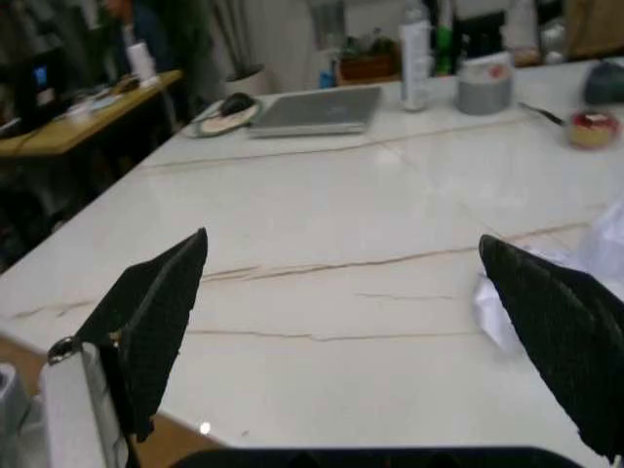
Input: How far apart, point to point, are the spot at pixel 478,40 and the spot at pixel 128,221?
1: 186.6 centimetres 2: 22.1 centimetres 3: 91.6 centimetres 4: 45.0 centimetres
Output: 3
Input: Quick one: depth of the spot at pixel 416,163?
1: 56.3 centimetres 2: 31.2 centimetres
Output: 1
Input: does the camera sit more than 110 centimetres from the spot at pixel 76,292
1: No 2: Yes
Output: 1
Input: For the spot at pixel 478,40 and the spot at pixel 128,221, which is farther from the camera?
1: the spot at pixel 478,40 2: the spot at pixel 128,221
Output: 1
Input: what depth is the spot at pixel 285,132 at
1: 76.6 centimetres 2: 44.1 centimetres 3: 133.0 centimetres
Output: 1
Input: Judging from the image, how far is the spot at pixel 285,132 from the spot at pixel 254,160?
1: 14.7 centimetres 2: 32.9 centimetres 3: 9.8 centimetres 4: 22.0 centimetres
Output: 3
